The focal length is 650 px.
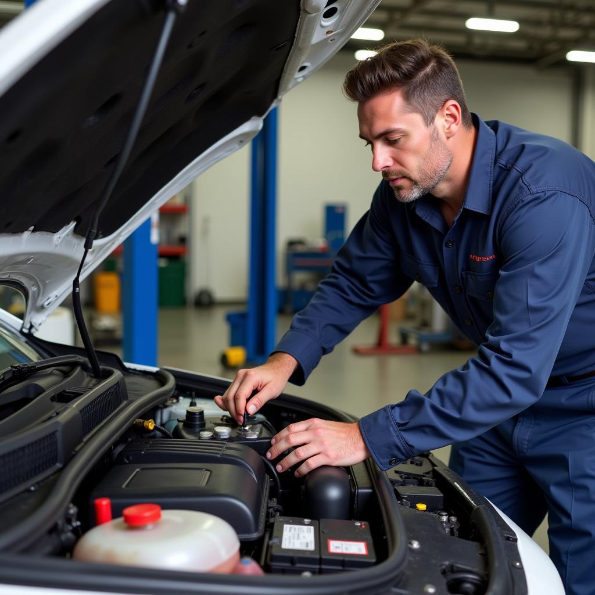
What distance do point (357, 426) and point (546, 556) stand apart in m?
0.38

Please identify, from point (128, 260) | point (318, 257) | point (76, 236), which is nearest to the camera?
point (76, 236)

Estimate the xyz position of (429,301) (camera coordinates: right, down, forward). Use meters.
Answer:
(1.33, 0.04, 6.60)

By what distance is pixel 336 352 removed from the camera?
6.19 metres

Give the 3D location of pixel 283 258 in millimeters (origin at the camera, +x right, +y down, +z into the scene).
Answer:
(-208, -566, 9562)

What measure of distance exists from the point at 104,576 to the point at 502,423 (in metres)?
1.17

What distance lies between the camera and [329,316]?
172 cm

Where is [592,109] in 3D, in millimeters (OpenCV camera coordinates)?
(4698, -2988, 10383)

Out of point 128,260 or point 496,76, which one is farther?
point 496,76

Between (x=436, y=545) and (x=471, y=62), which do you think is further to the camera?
(x=471, y=62)

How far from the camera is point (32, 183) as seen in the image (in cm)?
105

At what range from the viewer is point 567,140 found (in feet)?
33.0

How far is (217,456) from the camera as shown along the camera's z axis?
1.13 m

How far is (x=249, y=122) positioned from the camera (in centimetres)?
157

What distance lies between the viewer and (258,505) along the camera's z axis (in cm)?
105

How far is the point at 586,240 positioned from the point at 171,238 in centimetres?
886

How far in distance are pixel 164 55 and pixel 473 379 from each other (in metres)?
0.77

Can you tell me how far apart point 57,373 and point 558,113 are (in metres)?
10.6

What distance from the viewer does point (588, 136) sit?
10.3 meters

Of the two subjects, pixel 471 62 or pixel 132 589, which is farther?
pixel 471 62

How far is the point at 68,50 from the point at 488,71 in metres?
10.3

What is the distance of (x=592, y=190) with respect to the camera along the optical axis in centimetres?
135

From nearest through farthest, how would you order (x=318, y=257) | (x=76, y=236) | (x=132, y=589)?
(x=132, y=589) < (x=76, y=236) < (x=318, y=257)
